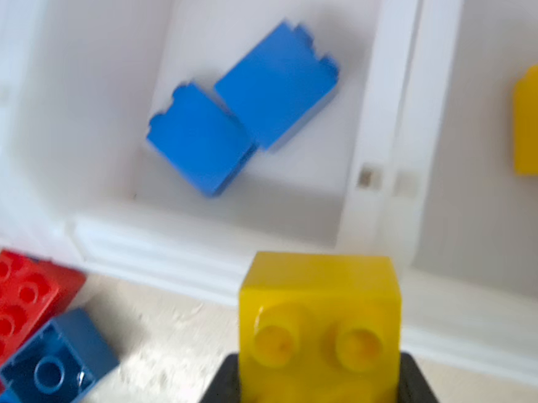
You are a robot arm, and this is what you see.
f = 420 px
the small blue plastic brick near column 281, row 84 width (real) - 3.9 cm
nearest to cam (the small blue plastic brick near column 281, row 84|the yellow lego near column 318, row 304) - The yellow lego
